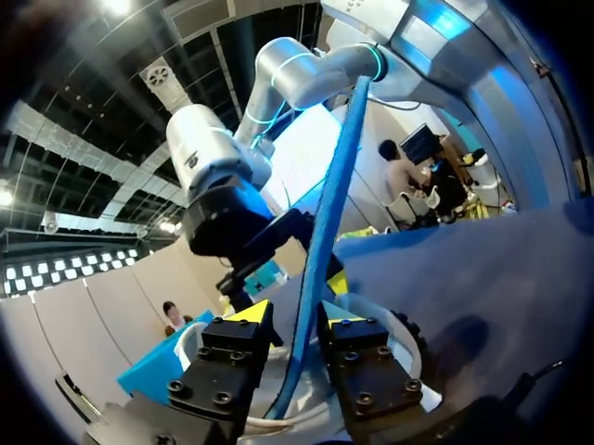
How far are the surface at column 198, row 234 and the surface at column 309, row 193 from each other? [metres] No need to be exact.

~2.0 metres

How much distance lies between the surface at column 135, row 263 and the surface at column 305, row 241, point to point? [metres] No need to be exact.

~2.7 metres

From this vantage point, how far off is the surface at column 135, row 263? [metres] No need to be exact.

~1.9 metres

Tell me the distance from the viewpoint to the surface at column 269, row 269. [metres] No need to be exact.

~1.7 metres

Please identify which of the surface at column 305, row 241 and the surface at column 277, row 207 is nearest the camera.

the surface at column 305, row 241

